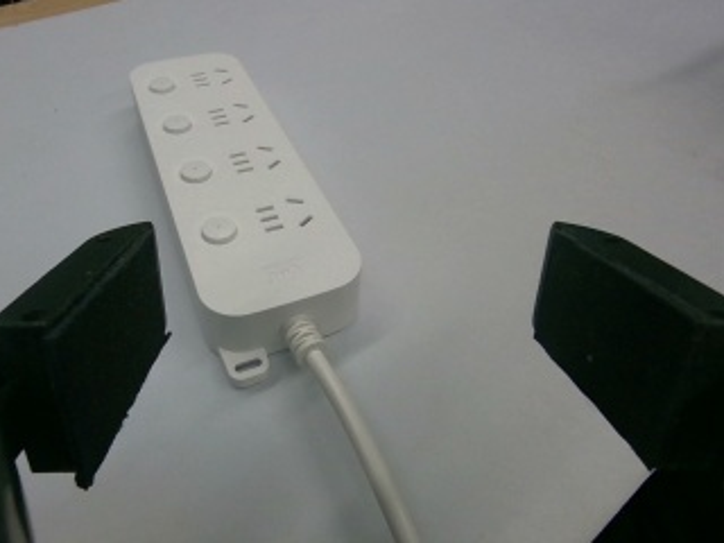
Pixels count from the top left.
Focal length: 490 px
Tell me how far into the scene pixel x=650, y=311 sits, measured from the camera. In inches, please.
The estimated depth of pixel x=650, y=311 from the camera is 3 inches.
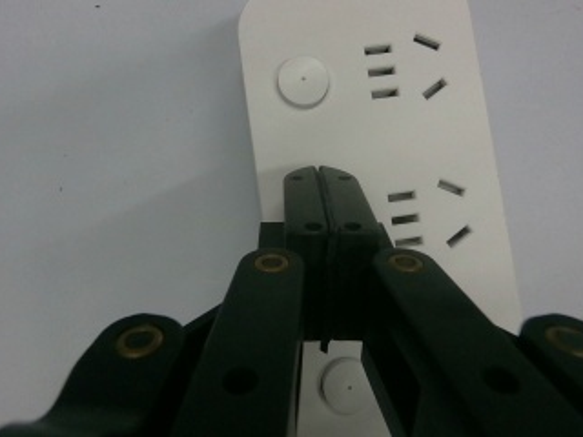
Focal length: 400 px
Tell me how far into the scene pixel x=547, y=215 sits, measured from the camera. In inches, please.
The estimated depth of pixel x=547, y=215 from the camera is 6 inches.
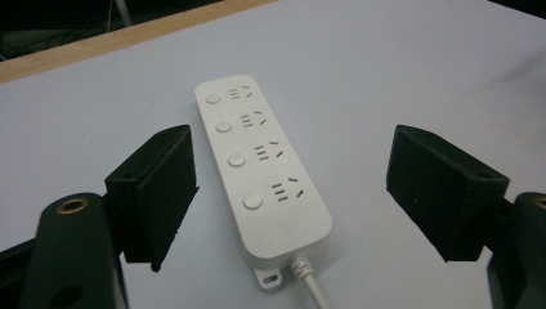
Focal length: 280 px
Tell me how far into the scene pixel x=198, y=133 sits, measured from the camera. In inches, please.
The estimated depth of pixel x=198, y=133 from the camera is 12 inches.
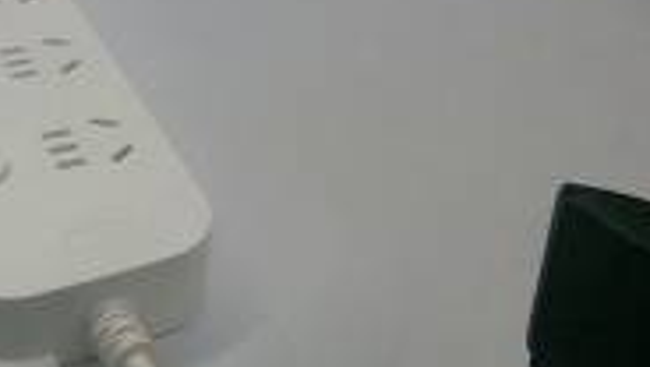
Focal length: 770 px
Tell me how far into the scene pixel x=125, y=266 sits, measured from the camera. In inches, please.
The estimated depth of pixel x=125, y=266 from the camera is 7 inches.
